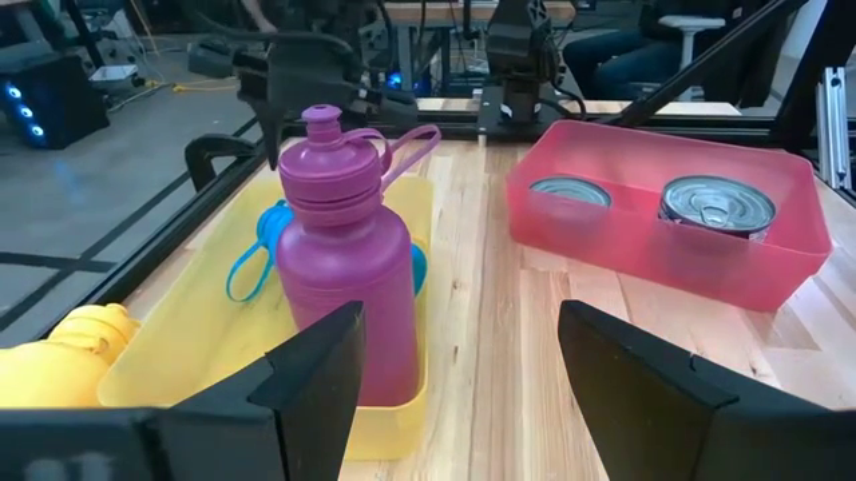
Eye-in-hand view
Input: After mirroring the image top-to-bottom, on which side of the gripper, right or left, would the purple bottle at <343, 247> sit?
a: left b: right
Output: a
Input: If the gripper moved left, as seen from its wrist camera, would that carry it toward the purple bottle at <343, 247>?
a: no b: yes
Output: b
Input: To move the yellow bottle at <55, 368> closer to the middle of the picture, which way would it have to go, left or right?
a: left b: right
Output: b
Input: To back off from the yellow bottle at <55, 368>, should the gripper head right or left in the camera's view?
a: left b: right
Output: b
Input: Rotating the picture 90 degrees counterclockwise, which would sit farther left, the yellow bottle at <55, 368> or the purple bottle at <343, 247>?
a: the yellow bottle b: the purple bottle
Output: b
